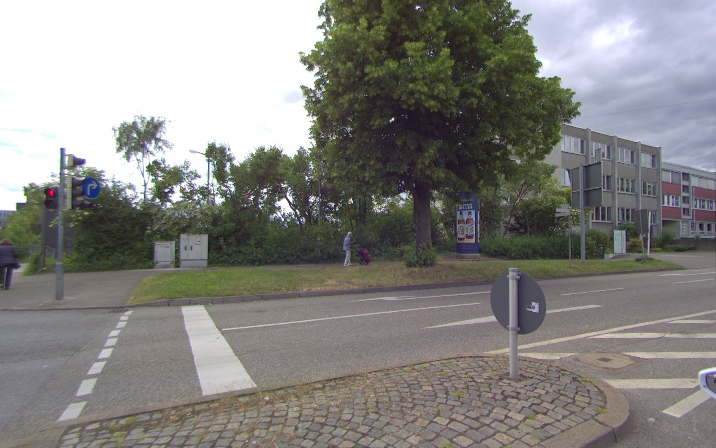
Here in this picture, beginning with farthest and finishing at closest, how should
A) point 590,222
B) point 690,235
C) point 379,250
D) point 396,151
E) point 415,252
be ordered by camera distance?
point 690,235, point 590,222, point 379,250, point 415,252, point 396,151

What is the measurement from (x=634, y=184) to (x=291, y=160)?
4181 cm

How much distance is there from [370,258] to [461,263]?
3.94 meters

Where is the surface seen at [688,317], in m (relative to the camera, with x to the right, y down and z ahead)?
(5.43, 1.43, 6.08)

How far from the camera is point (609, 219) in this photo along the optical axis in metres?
40.0

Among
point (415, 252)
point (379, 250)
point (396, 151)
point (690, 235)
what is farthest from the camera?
point (690, 235)

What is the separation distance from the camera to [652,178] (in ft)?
147

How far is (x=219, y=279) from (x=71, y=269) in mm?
6660

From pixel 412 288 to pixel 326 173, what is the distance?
18.7 feet

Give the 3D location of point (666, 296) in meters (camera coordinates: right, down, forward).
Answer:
(7.02, 1.54, 8.41)

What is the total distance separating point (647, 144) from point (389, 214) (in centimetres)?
4095

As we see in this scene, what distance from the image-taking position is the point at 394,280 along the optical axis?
38.5 ft

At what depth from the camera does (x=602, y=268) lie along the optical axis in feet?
54.4

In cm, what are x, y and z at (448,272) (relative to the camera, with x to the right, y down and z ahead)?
(310, 156, 1305)

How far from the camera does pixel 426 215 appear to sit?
15349 millimetres

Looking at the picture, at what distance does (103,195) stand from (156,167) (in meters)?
2.46

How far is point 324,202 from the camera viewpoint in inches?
820

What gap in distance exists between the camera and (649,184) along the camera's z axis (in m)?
45.2

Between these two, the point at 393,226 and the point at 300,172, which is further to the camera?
the point at 393,226

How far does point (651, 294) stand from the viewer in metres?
8.48

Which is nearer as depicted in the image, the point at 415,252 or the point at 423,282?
the point at 423,282

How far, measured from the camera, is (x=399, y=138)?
12762 millimetres

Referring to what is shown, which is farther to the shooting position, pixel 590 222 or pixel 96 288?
pixel 590 222
